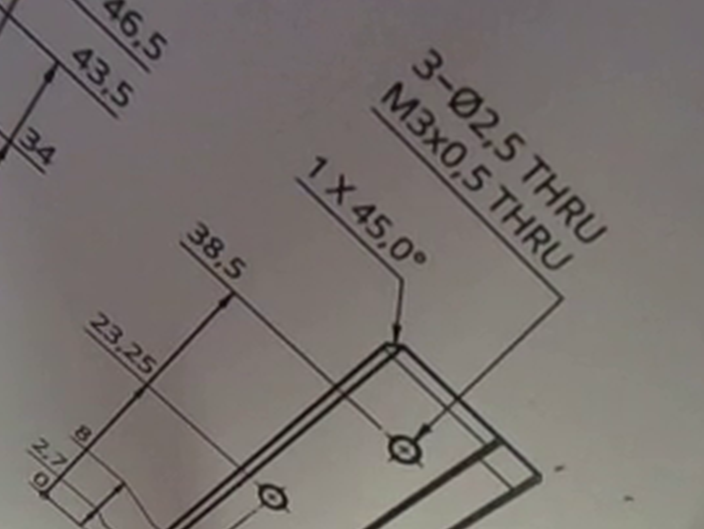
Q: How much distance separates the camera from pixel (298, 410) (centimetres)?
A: 8.0 cm.
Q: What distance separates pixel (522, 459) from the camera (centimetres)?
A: 7.4 cm.
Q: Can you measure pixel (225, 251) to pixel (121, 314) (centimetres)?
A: 1.2 cm.
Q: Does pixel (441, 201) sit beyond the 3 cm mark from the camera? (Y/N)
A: Y.
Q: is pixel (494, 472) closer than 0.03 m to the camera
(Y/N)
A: N.
